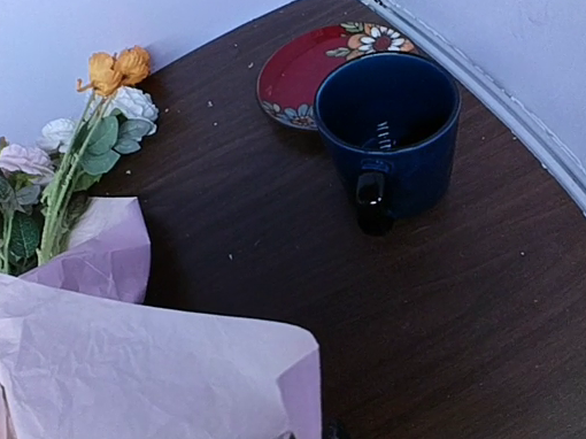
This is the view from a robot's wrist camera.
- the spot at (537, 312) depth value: 8.3 in
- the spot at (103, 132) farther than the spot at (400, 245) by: 4.2 in
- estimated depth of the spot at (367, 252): 10.5 in
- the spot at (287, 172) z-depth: 12.6 in
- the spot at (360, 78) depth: 9.8 in
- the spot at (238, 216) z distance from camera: 12.3 in
